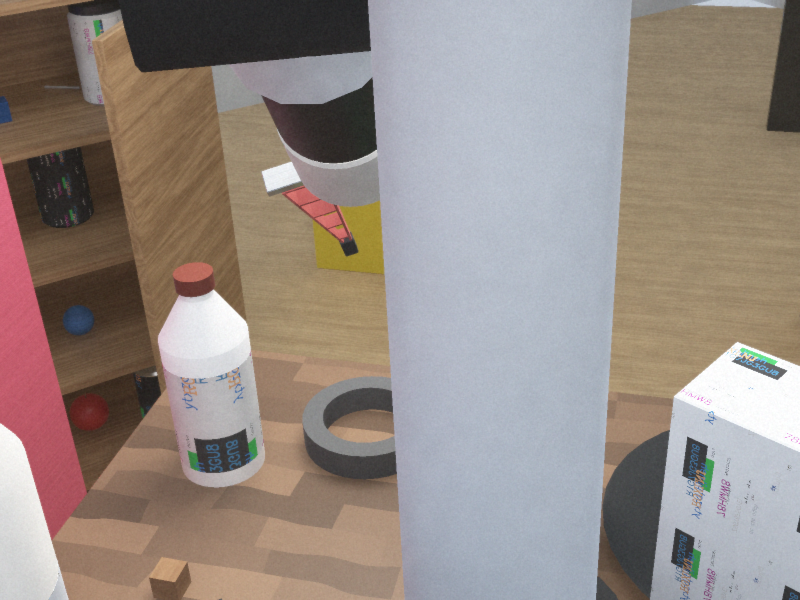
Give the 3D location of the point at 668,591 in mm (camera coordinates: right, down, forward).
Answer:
(136, 148, 527)

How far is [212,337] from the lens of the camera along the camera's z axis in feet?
2.570

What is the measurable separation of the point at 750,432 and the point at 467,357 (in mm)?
171

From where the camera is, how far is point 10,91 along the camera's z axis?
5.361ft

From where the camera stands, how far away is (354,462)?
839mm

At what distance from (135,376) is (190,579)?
43.05 inches

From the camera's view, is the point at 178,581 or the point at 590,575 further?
the point at 178,581

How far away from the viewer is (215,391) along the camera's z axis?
798 mm

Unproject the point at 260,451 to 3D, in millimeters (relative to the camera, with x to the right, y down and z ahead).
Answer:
(-115, 125, 860)

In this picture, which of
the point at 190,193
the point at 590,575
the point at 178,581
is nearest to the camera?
the point at 590,575

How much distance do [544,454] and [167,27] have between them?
0.200 m

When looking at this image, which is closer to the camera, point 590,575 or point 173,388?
point 590,575

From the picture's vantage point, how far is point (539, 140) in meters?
0.307

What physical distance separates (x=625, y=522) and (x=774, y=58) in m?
3.639

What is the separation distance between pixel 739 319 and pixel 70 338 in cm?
152.1

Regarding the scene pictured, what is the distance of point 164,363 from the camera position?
0.801 metres

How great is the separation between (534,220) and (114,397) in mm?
1713

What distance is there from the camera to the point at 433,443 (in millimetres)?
371

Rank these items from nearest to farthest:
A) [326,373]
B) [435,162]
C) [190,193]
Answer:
1. [435,162]
2. [326,373]
3. [190,193]

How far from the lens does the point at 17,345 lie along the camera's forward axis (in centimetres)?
104.5

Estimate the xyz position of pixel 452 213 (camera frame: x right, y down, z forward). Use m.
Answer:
(0.016, -0.027, 0.321)

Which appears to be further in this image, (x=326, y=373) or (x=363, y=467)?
(x=326, y=373)

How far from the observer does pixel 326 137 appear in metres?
0.489
